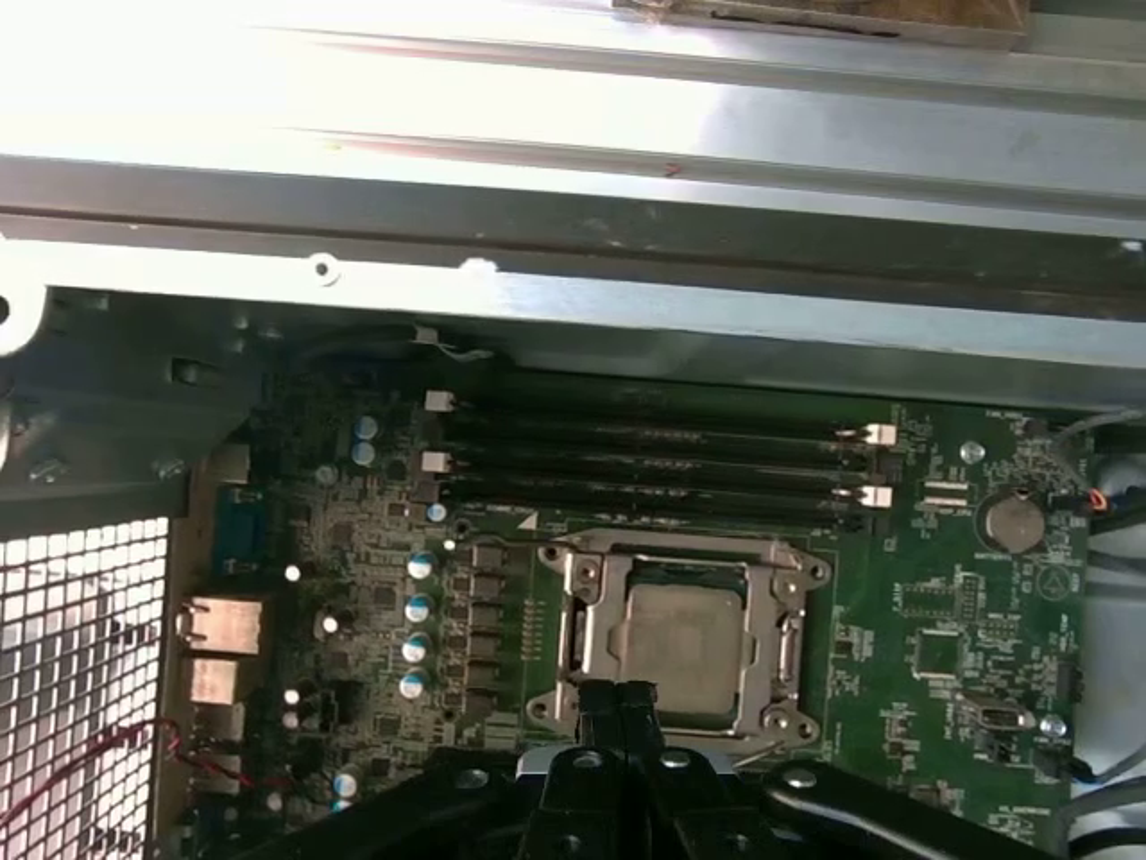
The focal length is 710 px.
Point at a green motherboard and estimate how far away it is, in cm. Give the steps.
Pixel: (837, 577)
Endpoints: (298, 567), (1079, 624)
Apparent size = √((1079 − 298)² + (624 − 567)²) = 783 px
Actual size ≈ 27.7 cm
Distance from the camera = focal length × actual size / apparent size = 710 × 27.7 / 783 = 25.1 cm
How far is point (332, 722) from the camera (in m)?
0.248
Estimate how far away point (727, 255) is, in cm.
10.2
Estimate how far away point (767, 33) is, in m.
0.277
